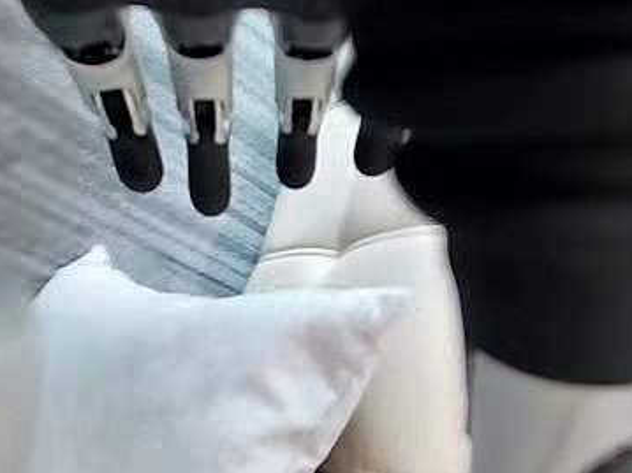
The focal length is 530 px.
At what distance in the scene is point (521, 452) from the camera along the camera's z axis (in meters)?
0.080

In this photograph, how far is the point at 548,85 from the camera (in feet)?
0.190

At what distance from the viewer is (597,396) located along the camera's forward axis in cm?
7.2

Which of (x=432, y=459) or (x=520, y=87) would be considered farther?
(x=432, y=459)

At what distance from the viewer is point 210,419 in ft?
0.958

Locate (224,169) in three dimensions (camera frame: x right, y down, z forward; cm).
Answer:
(-3.1, -2.2, 17.9)

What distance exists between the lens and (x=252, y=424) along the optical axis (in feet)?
0.936

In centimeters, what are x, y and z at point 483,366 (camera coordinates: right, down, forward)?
(2.5, 1.9, 8.0)

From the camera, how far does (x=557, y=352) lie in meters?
0.071

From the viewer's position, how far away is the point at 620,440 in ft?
0.246

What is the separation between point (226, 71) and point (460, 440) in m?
0.284

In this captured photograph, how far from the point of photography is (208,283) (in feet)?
2.145

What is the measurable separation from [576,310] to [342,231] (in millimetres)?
484

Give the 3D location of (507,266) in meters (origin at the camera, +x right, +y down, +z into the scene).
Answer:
(0.024, 0.004, 0.069)

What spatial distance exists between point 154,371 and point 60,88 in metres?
0.379

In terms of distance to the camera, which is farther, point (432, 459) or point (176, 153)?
point (176, 153)

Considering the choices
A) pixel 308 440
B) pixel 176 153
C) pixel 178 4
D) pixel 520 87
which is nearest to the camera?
pixel 520 87

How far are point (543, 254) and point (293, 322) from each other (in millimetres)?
254

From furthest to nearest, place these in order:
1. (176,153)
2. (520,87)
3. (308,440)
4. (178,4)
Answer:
(176,153) → (308,440) → (178,4) → (520,87)

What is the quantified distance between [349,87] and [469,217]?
0.080 feet

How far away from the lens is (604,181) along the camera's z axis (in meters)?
0.060

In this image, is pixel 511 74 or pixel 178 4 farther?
pixel 178 4
